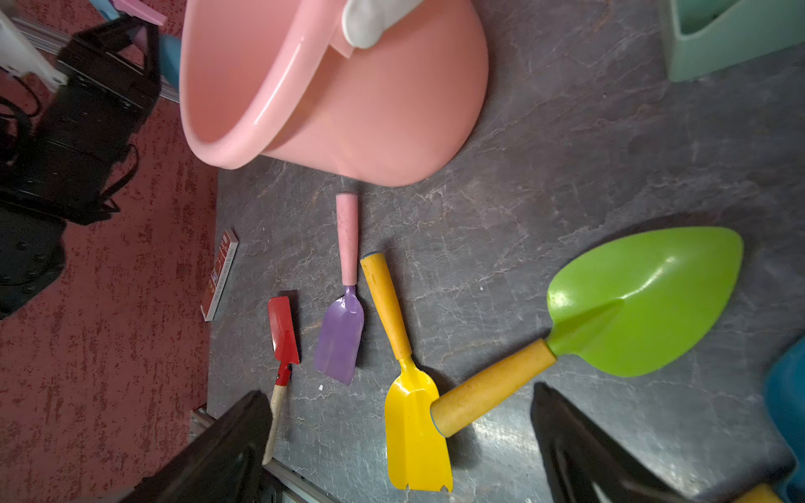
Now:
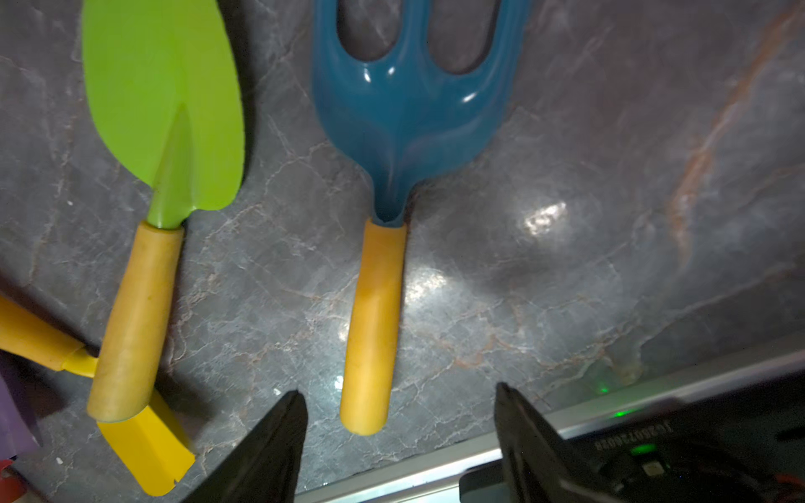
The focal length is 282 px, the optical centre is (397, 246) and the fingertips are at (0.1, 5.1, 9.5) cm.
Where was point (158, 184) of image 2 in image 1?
[571, 329]
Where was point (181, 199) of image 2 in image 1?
[575, 346]
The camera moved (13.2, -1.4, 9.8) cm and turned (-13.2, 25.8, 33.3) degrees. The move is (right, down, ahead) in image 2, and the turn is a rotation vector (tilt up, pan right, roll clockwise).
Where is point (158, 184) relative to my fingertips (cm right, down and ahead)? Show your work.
Match in image 1: (571, 329)
Lens distortion: small
With the camera's turn undone = (571, 329) rotated by (13.2, -25.8, -33.3) degrees = (427, 199)
Disparity in x = 427 - 158 = 269 px
Pixels from centre = 427 - 397 = 30 px
Depth = (focal length × move right - pixels from centre × move ahead) / disparity = (282 × 13.2 - 30 × 9.8) / 269 = (3722.4 - 294) / 269 = 3428.4 / 269 = 12.7 cm
Right of the camera ≈ -10.8 cm
Down from the camera ≈ -2.6 cm
Offset = (right, down, depth) - fingertips = (-10.8, -2.6, 12.7) - (0.1, 5.1, 9.5) = (-10.9, -7.7, 3.2) cm
Would closing now pinch that exact spot? no
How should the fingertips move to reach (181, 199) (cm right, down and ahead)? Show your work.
Match in image 1: (575, 346)
Lens distortion: small
With the camera's turn undone = (575, 346) rotated by (13.2, -25.8, -33.3) degrees = (436, 209)
Disparity in x = 436 - 181 = 255 px
Pixels from centre = 436 - 397 = 39 px
Depth = (focal length × move right - pixels from centre × move ahead) / disparity = (282 × 13.2 - 39 × 9.8) / 255 = (3722.4 - 382.2) / 255 = 3340.2 / 255 = 13.1 cm
Right of the camera ≈ -10.0 cm
Down from the camera ≈ -2.0 cm
Offset = (right, down, depth) - fingertips = (-10.0, -2.0, 13.1) - (0.1, 5.1, 9.5) = (-10.1, -7.1, 3.6) cm
Would closing now pinch that exact spot? no
